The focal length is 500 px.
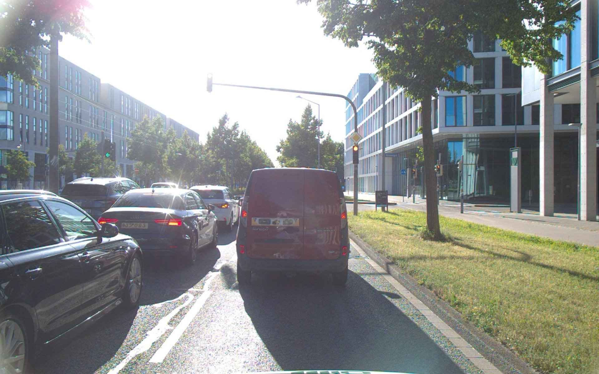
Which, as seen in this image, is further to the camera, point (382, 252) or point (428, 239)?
point (428, 239)

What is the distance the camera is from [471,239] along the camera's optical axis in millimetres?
14249

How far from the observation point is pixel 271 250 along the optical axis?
7450 mm

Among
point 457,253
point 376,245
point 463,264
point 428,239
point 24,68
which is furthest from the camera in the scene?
point 24,68

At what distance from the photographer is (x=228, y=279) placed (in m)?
8.21

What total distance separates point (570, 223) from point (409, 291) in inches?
711

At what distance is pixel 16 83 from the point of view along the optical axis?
1551 centimetres

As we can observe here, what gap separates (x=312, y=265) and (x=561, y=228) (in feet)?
54.2

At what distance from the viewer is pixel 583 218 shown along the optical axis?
25.1 meters

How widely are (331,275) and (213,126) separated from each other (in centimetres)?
6282

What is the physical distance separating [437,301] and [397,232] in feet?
27.6

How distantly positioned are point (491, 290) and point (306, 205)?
279 cm

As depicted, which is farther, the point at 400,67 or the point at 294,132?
the point at 294,132

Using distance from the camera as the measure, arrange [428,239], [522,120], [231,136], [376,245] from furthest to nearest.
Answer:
[231,136], [522,120], [428,239], [376,245]

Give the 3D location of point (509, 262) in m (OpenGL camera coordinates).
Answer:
(3.86, -1.41, -9.45)

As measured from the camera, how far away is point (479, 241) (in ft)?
45.0

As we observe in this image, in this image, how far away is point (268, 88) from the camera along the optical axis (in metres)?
23.5

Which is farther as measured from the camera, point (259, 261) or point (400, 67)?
point (400, 67)

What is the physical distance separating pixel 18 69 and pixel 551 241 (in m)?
16.4

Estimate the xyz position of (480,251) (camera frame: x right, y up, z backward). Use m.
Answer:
(3.88, -1.42, -11.12)

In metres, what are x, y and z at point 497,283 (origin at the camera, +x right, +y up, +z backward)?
(2.82, -1.38, -7.35)

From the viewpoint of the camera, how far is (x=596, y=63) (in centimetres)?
2430

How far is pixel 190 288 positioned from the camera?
7.48m
